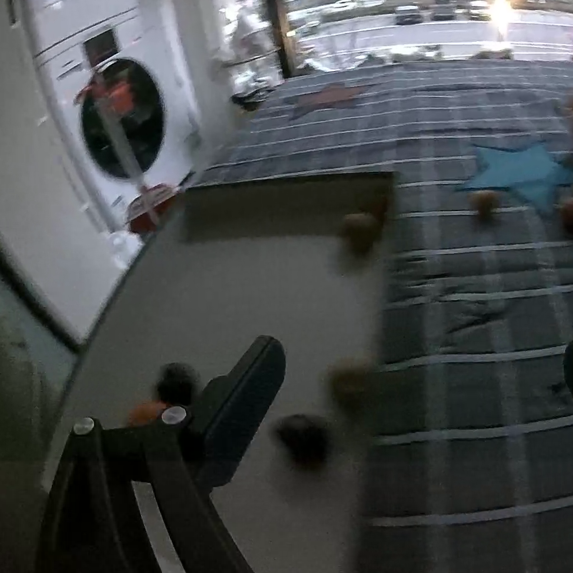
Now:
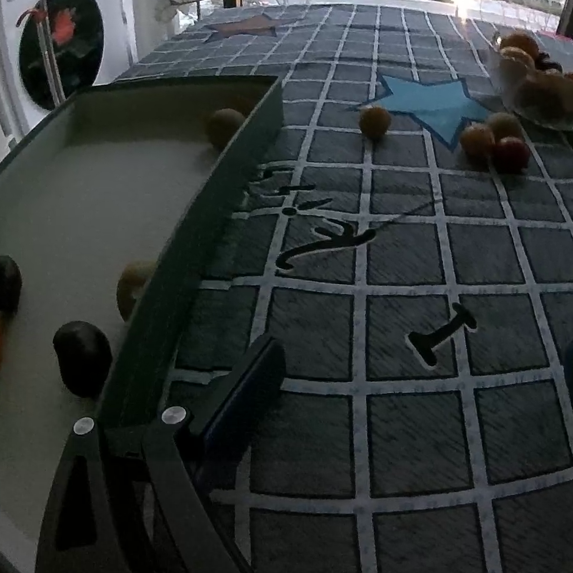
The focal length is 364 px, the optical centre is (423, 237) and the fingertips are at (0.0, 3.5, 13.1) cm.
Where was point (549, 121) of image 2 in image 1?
out of view
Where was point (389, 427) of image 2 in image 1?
[536, 454]
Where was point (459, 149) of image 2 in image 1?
[557, 220]
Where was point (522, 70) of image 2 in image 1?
out of view
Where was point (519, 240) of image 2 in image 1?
out of view
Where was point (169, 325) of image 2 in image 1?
[368, 406]
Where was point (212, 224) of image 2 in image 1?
[377, 320]
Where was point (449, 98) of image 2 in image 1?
[536, 164]
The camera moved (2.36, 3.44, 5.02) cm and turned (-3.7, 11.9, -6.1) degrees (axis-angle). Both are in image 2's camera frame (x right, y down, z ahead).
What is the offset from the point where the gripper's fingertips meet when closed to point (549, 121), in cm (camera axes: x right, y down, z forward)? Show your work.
Same point in image 1: out of view, so can't triangulate
Depth by eye: about 27.8 cm
Right of the camera: about 10.4 cm
Down from the camera: about -9.6 cm
Offset = (right, down, depth) - fingertips = (10.4, -9.6, 27.8) - (0.0, 3.5, 13.1) = (10.4, -13.1, 14.7) cm
Would closing now pinch that exact spot? no
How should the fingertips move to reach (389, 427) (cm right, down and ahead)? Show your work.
Same point in image 1: (536, 454)
Lens distortion: too large to triangulate
Depth by eye: about 11.2 cm
Right of the camera: about -1.2 cm
Down from the camera: about 6.5 cm
Offset = (right, down, depth) - fingertips = (-1.2, 6.5, 11.2) - (0.0, 3.5, 13.1) = (-1.2, 3.0, -1.9) cm
Would closing now pinch that exact spot? no
